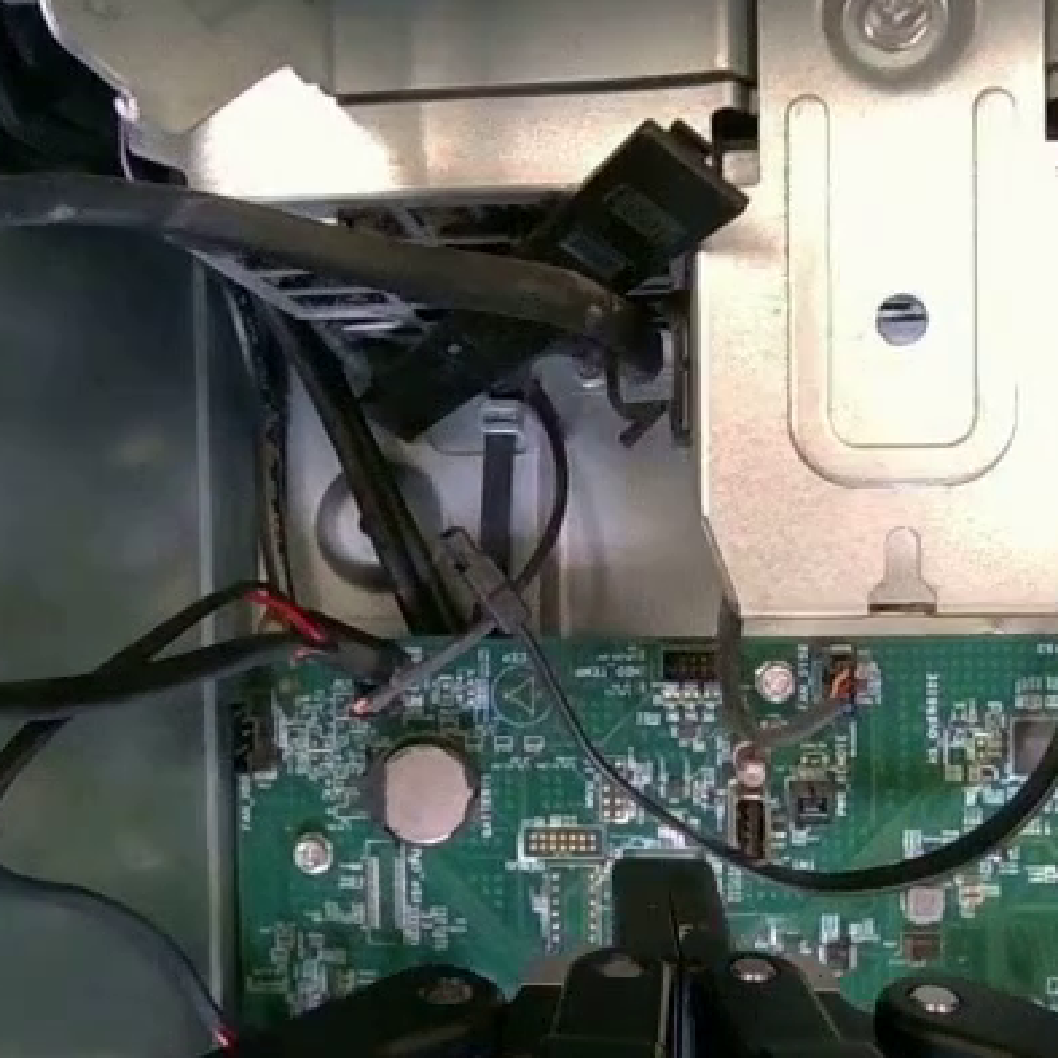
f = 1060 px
The coin battery at <428, 788> measures 2.3 cm across.
The depth of the metal bracket at <892, 350> is 12.6 cm.
